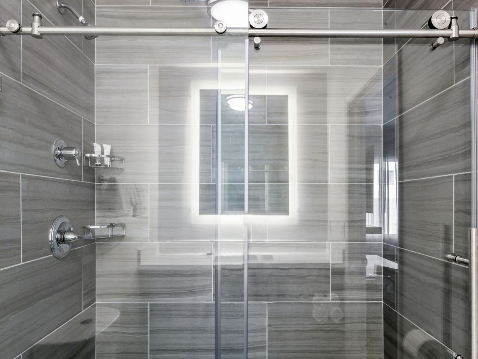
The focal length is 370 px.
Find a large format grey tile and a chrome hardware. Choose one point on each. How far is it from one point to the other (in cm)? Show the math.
Large format grey tile: at (154, 272), depth ≈ 182.8 cm
Chrome hardware: at (63, 237), depth ≈ 178.8 cm
Offset across the image ≈ 46.4 cm
Depth offset = 182.8 − 178.8 = 4.0 cm
Straight-line distance = √(offset across the image² + depth offset²) = √(46.4² + 4.0²) = 46.6 cm
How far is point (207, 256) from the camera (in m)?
1.824
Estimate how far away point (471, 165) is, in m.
1.911
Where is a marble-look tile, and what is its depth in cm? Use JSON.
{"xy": [153, 43], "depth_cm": 184.5}
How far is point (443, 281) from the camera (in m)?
1.928
